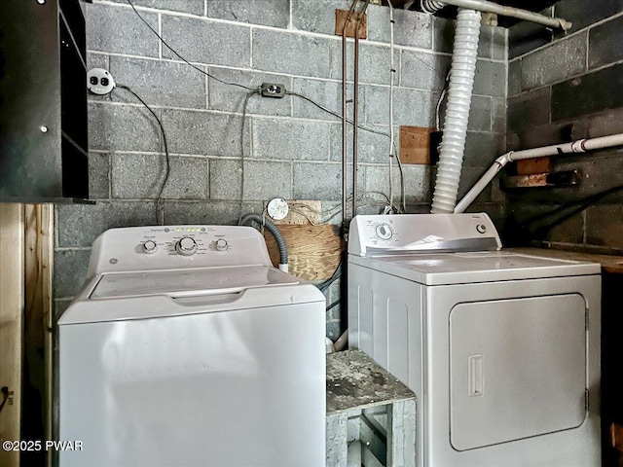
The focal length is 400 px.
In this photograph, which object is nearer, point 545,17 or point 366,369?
point 366,369

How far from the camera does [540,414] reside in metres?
1.33

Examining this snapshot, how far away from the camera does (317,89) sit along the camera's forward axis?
1903 millimetres

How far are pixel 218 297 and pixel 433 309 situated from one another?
0.64 metres

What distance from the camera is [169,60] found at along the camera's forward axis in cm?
170

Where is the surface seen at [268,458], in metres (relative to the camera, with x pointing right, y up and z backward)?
(-0.11, -0.59, -1.03)

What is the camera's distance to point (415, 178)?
208 cm

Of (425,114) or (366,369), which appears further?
(425,114)

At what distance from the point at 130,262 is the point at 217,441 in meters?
0.71

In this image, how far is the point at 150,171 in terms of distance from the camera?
5.54 ft

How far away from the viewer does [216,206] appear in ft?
5.81

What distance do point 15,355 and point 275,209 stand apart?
110 cm

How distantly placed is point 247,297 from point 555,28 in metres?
2.06

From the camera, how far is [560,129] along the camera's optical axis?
1.95 m

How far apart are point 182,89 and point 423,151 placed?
1.23m

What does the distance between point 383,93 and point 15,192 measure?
1.61 metres

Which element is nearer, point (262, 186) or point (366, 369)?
point (366, 369)

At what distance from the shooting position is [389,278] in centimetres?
143

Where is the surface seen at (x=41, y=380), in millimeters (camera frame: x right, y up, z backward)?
(-1001, -547, -1466)

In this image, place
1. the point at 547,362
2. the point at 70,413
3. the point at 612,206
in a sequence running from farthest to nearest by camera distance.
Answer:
the point at 612,206 → the point at 547,362 → the point at 70,413

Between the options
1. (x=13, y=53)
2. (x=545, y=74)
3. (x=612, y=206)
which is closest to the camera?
(x=13, y=53)

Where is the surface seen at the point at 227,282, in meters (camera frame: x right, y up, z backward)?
(-0.24, -0.14, -1.14)

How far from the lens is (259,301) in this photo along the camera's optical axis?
1.02 meters
